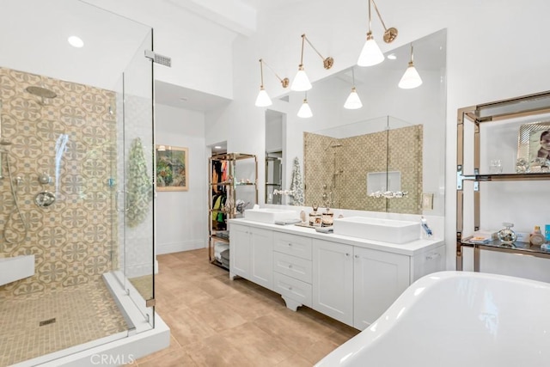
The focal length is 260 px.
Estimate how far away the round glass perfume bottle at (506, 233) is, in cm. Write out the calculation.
Endpoints: (506, 222), (506, 244)
Actual size ≈ 14.3 cm
Size in the image = 244 − 222 = 22 px
Depth = focal length × actual size / size in the image = 260 × 14.3 / 22 = 169.0 cm
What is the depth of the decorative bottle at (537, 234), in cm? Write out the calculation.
Endpoints: (537, 225), (537, 246)
Actual size ≈ 12.6 cm
Size in the image = 246 − 225 = 21 px
Depth = focal length × actual size / size in the image = 260 × 12.6 / 21 = 156.0 cm
